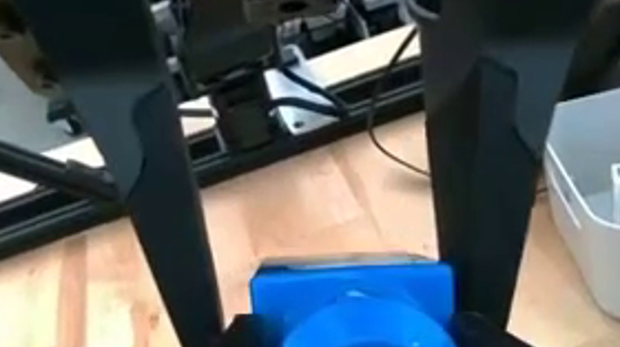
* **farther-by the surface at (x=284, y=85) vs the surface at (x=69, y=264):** 10 centimeters.
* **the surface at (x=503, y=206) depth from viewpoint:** 12 centimeters.
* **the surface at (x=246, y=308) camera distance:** 51 centimeters.
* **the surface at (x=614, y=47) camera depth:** 50 centimeters.
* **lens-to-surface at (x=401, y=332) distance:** 9 centimeters.
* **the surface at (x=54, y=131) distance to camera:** 273 centimeters.
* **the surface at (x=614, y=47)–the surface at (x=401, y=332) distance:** 46 centimeters.
